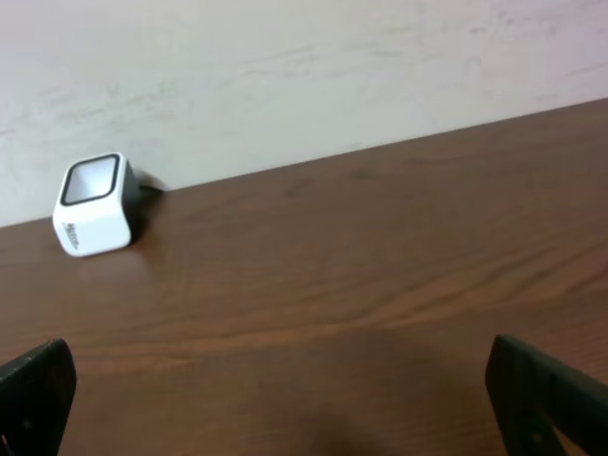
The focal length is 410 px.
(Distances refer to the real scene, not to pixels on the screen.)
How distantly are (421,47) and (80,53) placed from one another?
432 mm

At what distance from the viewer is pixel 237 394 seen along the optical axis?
0.283m

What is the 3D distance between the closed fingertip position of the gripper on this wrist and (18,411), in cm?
5.1

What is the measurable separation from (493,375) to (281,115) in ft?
1.648

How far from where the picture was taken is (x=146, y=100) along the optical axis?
0.535 meters

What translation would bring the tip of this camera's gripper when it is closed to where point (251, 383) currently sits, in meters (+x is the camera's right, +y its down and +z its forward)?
(-0.031, 0.076, 0.195)

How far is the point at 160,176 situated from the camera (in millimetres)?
592

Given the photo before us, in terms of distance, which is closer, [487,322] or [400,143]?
[487,322]

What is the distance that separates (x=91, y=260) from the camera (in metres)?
0.473

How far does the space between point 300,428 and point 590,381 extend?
0.210 meters

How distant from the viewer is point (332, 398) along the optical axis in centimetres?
26.8

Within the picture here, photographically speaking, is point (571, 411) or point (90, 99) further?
point (90, 99)

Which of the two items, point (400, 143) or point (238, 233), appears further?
point (400, 143)

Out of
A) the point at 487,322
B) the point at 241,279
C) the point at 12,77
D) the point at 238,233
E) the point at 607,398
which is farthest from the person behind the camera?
the point at 12,77

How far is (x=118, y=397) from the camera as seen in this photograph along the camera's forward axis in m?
0.299

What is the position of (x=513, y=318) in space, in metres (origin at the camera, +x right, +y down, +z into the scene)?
(0.145, 0.063, 0.296)

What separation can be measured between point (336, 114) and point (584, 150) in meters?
0.289

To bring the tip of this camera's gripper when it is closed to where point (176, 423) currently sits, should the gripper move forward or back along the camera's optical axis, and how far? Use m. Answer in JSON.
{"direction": "forward", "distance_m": 0.177}

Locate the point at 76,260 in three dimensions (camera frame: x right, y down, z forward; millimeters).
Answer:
(-277, 39, 480)

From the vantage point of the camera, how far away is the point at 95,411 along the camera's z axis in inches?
11.46

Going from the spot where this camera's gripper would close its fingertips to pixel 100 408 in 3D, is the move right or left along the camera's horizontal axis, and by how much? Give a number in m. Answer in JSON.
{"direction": "left", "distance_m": 0.143}

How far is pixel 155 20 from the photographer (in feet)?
1.602

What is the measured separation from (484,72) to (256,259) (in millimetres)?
390

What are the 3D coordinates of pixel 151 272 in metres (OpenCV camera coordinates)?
(-0.164, 0.048, 0.430)

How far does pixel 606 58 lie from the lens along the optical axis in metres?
0.551

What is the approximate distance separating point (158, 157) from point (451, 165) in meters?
0.392

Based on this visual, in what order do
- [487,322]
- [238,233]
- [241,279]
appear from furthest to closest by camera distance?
[238,233] → [241,279] → [487,322]
